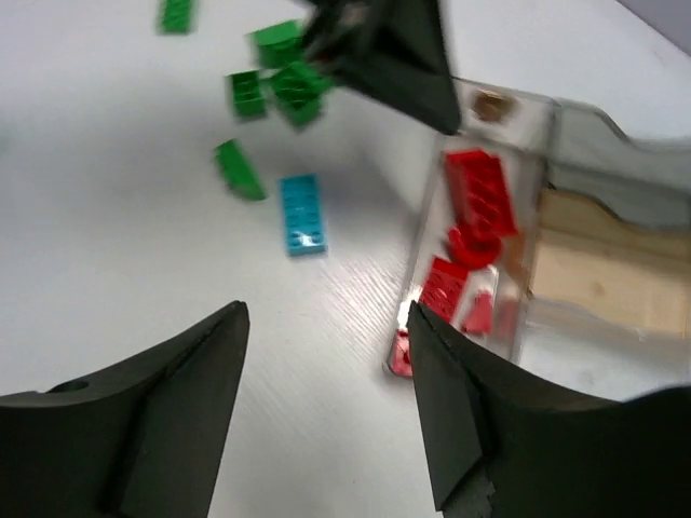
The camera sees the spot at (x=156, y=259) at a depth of 0.353 meters.
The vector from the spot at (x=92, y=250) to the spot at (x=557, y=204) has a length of 0.372 meters.
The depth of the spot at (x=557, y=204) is 0.303 meters.
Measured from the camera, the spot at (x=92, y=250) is 0.355 meters away.
